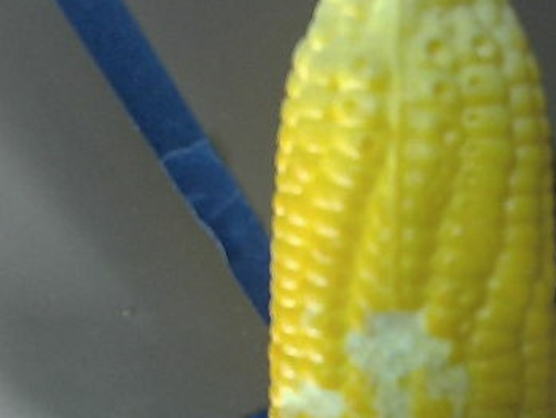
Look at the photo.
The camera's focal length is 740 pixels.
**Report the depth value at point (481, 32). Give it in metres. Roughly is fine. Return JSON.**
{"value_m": 0.10}

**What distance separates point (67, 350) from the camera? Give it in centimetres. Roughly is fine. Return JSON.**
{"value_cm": 16}

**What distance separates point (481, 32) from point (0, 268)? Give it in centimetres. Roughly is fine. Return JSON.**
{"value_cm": 10}

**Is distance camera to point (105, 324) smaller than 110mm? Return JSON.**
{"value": false}

